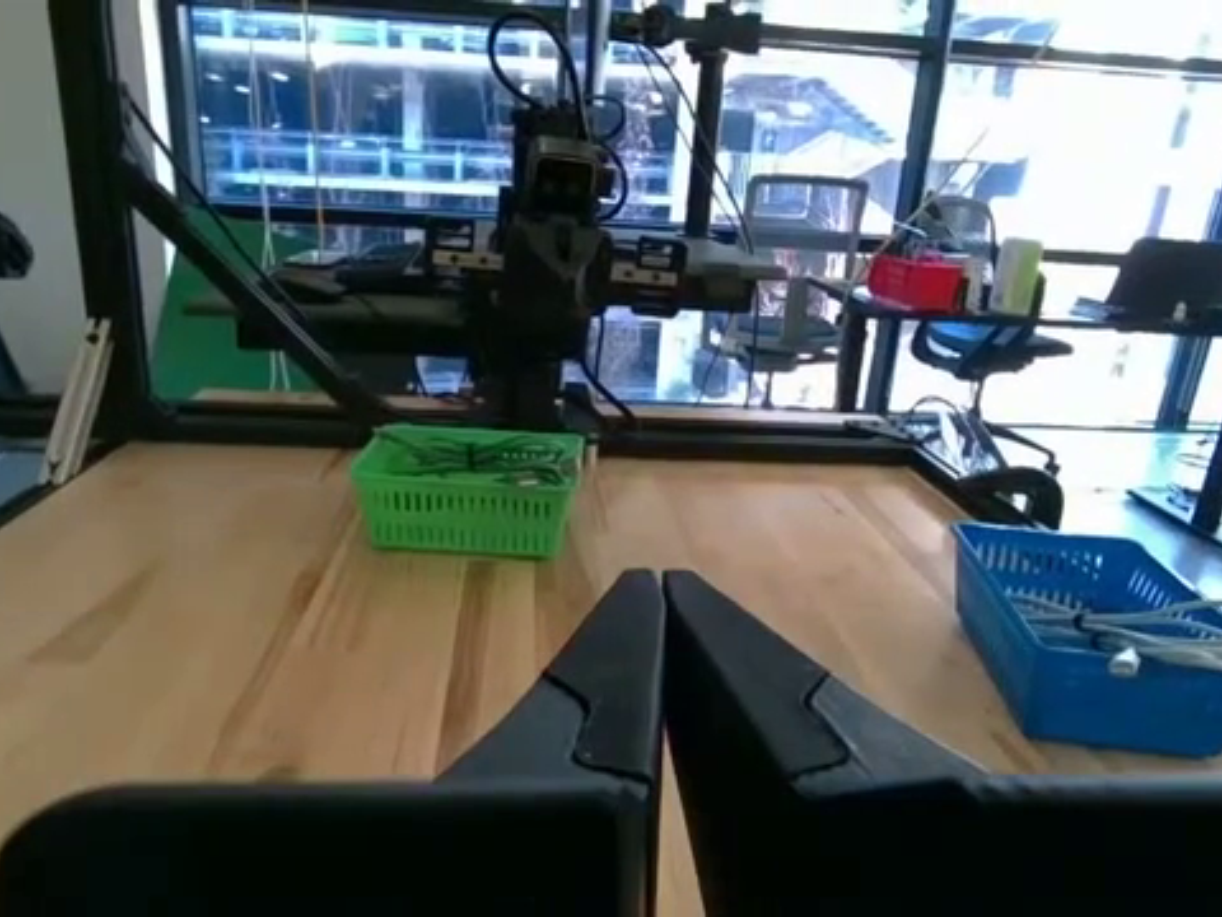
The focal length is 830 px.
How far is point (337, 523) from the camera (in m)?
0.595
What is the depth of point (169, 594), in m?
0.483
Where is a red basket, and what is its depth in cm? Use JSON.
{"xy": [917, 284], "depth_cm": 231.5}
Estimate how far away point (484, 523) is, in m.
0.547
